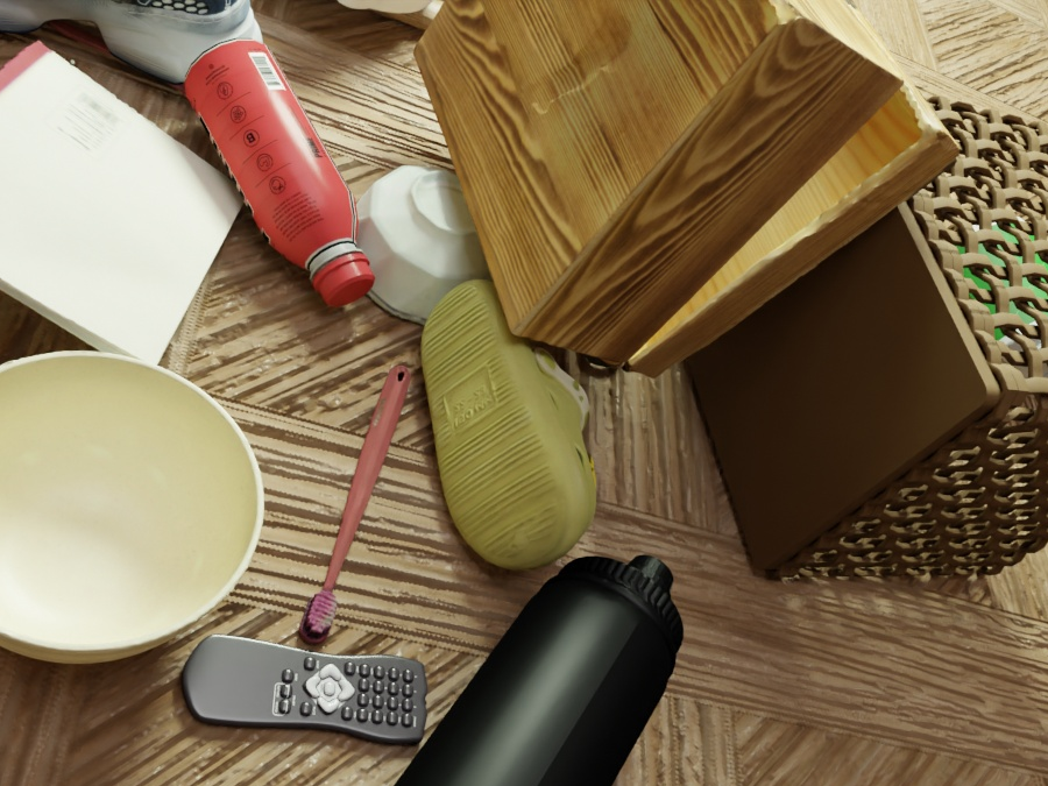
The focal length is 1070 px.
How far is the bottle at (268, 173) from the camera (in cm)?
67.6
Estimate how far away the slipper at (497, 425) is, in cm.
64.4
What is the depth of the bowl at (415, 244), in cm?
71.1
